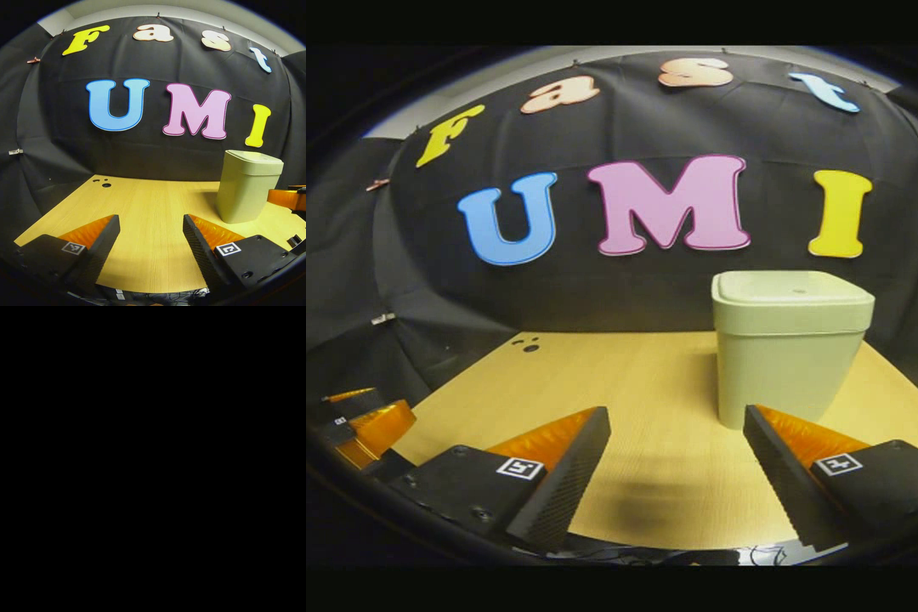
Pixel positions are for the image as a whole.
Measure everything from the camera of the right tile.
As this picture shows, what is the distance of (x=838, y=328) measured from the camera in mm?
229

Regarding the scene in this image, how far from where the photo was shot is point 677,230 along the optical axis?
0.58 metres

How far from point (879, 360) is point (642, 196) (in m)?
0.77

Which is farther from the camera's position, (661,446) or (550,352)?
(550,352)

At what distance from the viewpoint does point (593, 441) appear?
0.375 feet

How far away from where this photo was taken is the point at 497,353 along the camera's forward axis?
0.81 metres

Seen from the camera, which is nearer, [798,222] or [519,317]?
[798,222]

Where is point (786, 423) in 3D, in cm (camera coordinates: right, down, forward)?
(8.4, 6.7, 9.4)

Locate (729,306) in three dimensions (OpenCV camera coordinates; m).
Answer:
(0.135, -0.001, 0.280)

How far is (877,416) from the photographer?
218 millimetres

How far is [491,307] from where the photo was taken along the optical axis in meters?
0.82

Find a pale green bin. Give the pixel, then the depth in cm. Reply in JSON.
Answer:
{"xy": [788, 349], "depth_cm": 26.7}

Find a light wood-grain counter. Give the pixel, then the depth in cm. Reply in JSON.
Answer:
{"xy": [647, 391], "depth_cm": 53.2}

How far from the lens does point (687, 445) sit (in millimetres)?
356

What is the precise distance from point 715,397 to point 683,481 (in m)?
0.23

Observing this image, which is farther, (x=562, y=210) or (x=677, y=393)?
(x=562, y=210)

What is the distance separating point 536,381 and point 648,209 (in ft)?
1.85

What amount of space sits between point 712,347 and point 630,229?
0.42 metres

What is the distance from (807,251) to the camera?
1.643 feet
